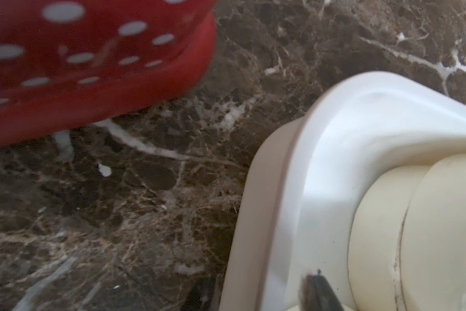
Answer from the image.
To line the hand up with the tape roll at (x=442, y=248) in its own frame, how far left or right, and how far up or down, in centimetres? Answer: 9 cm to the right, 2 cm down
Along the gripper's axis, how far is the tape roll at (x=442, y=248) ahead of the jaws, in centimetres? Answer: Approximately 3 cm
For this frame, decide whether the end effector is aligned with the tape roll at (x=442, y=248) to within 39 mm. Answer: No
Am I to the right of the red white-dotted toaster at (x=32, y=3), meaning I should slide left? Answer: Yes
